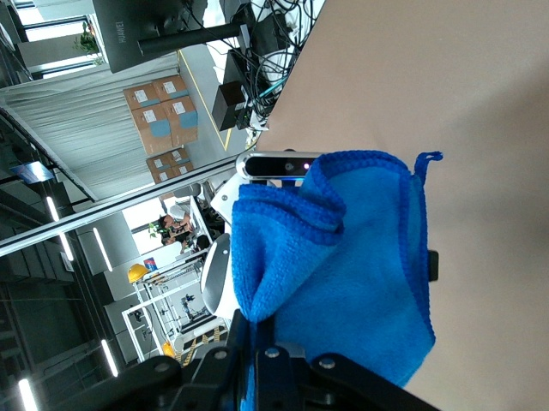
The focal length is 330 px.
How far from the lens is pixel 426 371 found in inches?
31.61

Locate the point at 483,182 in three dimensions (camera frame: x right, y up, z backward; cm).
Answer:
(31.2, 3.6, -49.6)

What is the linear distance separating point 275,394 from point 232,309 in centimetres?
17.8

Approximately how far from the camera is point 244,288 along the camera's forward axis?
16.7 centimetres

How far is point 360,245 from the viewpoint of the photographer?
17.8 cm

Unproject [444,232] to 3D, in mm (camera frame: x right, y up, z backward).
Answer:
(306, -47, -600)

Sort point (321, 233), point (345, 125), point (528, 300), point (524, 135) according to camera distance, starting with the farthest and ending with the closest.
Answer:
point (345, 125) > point (528, 300) > point (524, 135) > point (321, 233)

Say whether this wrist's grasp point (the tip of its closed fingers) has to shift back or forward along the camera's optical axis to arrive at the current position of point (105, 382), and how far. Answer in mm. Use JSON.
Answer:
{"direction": "back", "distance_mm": 62}

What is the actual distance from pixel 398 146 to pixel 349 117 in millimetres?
148

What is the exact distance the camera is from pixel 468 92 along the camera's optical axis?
46.8cm

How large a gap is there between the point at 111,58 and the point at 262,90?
0.462 meters

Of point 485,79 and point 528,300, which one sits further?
point 528,300

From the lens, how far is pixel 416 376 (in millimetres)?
859

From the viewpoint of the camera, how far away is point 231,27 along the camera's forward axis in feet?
3.305

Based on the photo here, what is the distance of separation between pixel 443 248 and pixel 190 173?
0.980 meters

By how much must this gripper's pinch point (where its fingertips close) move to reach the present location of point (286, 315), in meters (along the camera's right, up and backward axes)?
(0.016, 0.004, -0.006)

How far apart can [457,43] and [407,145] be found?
0.190 meters

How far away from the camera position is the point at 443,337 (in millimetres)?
701

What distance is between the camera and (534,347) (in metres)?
0.514

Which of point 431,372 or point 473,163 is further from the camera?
point 431,372

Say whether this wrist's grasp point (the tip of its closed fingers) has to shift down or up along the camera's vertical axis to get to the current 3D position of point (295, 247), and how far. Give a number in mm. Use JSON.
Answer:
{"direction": "up", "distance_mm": 40}

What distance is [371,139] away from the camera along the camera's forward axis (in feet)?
2.275

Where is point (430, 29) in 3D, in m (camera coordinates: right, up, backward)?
(0.226, 0.262, -0.484)

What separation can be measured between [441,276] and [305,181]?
586 mm

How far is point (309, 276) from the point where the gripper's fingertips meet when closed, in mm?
37

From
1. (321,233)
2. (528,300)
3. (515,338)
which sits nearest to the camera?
(321,233)

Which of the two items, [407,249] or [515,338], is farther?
[515,338]
